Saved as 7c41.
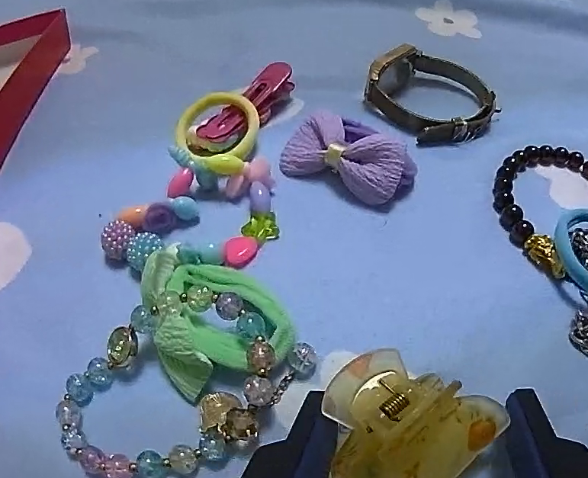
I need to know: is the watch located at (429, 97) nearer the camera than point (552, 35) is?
yes

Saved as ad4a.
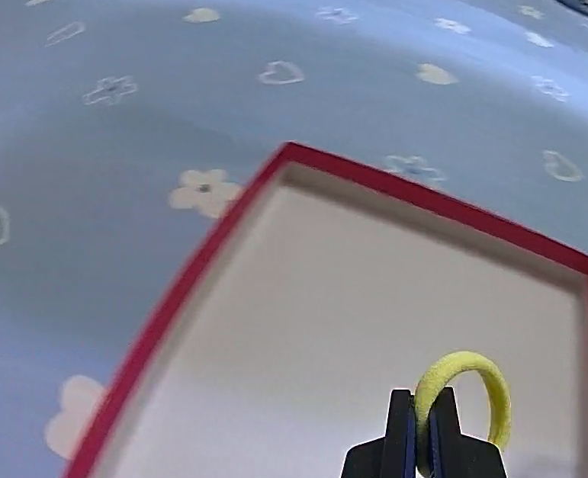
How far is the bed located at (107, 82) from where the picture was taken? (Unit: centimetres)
~36.2 centimeters

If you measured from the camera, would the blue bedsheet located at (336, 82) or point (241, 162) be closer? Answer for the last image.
point (241, 162)

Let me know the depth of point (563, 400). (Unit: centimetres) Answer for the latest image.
~20.7 centimeters

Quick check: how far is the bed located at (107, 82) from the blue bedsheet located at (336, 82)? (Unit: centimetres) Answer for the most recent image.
~19.4 centimeters

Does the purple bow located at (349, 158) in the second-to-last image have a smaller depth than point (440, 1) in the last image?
yes

